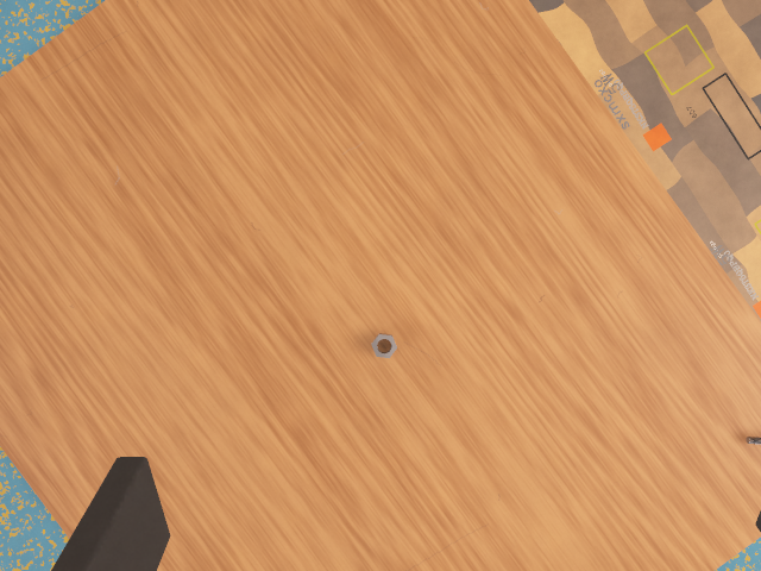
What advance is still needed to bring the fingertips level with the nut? 0.20 metres
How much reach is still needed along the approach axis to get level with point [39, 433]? 0.18 metres
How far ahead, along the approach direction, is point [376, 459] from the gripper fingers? 0.18 metres
